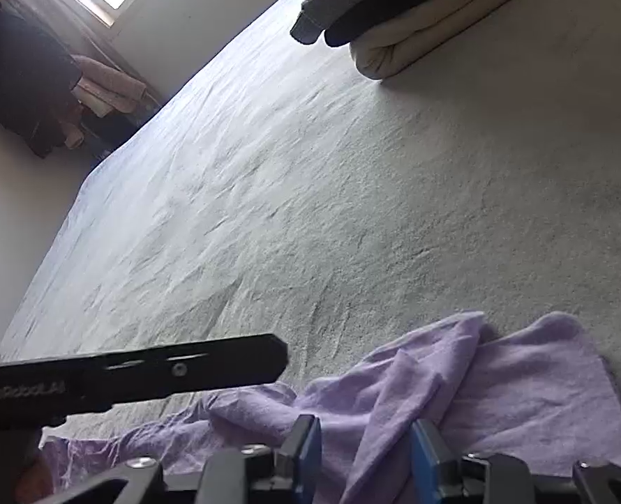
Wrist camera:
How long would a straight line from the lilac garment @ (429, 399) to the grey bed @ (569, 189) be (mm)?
~107 mm

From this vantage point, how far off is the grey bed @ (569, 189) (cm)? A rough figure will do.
Around 20 cm.

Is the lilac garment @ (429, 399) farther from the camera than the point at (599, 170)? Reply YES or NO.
NO

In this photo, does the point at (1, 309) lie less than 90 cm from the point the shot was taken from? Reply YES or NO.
NO

